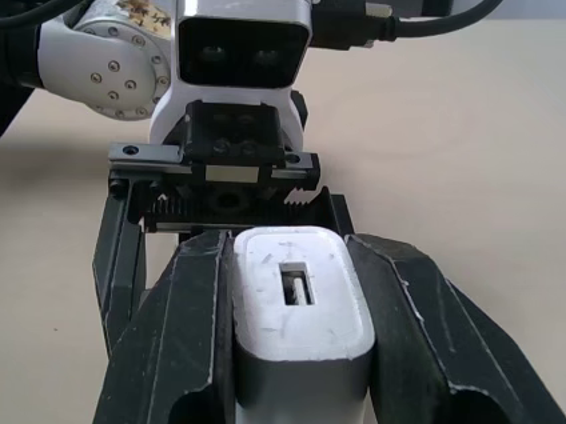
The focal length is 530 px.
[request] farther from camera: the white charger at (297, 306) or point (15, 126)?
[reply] Point (15, 126)
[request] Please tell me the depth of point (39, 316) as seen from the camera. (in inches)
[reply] Approx. 7.8in
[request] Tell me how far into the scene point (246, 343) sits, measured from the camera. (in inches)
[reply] Approx. 3.0in
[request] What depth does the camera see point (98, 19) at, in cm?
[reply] Approx. 23.6cm
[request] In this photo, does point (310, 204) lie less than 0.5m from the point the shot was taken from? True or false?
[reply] True
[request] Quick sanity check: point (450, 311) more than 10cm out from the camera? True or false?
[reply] False
